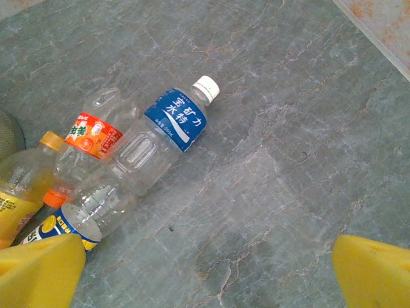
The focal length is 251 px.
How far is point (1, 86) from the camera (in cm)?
39.8
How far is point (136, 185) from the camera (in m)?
0.27
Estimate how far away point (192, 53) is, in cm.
37.6
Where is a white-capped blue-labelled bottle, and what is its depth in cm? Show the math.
Location: (167, 125)
Opposite edges: (121, 176), (213, 81)
Size in the image = √((213 − 121)² + (176 − 81)²) = 132 px
Physical size ≈ 15.3 cm
Depth = focal length × physical size / size in the image = 251 × 15.3 / 132 = 29.1 cm
